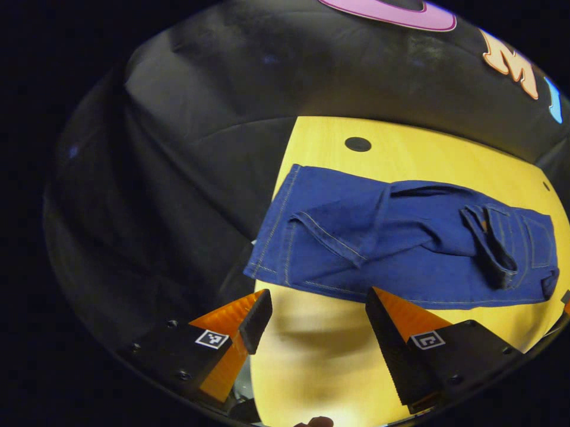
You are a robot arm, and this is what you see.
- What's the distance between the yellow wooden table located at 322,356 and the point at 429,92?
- Approximately 0.618 meters.
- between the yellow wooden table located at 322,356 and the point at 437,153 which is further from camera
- The point at 437,153, it's more distant.
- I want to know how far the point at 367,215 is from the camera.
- That's 0.246 meters.
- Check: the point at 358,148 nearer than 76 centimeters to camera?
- yes
